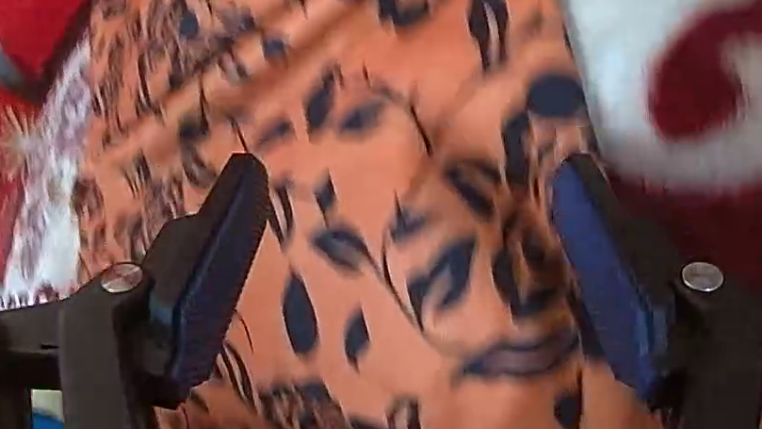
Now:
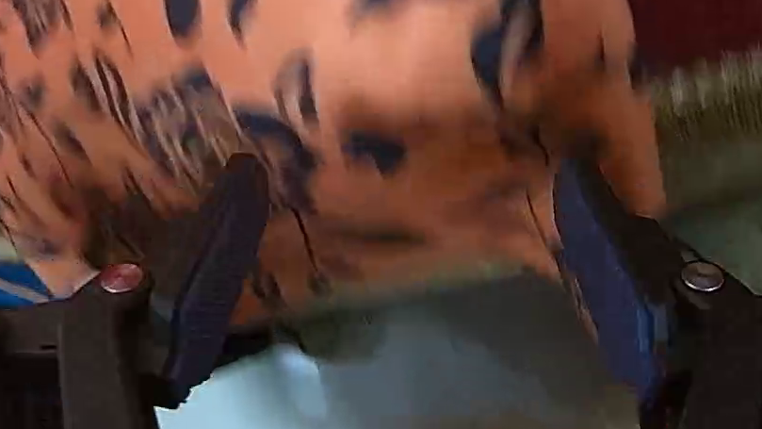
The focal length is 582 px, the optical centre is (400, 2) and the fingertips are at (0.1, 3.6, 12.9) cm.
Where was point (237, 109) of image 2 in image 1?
[352, 419]
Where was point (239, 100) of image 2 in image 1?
[355, 414]
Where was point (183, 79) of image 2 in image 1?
[303, 385]
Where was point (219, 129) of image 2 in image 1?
[335, 424]
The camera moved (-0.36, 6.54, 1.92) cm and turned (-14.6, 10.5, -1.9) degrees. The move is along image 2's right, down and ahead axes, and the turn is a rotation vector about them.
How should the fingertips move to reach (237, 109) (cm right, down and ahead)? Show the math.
Match in image 1: (352, 419)
Lens distortion: too large to triangulate
Depth ≈ 16.8 cm
Right of the camera ≈ -4.9 cm
Down from the camera ≈ 3.2 cm
From the fingertips = (right, down, depth) - fingertips = (-4.9, 3.2, 16.8) - (0.1, 3.6, 12.9) = (-5.0, -0.4, 3.9) cm
Between the fingers? no
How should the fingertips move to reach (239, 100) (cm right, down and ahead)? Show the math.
Match in image 1: (355, 414)
Lens distortion: too large to triangulate
Depth ≈ 16.7 cm
Right of the camera ≈ -4.8 cm
Down from the camera ≈ 2.9 cm
From the fingertips = (right, down, depth) - fingertips = (-4.8, 2.9, 16.7) - (0.1, 3.6, 12.9) = (-4.9, -0.7, 3.8) cm
Between the fingers? no
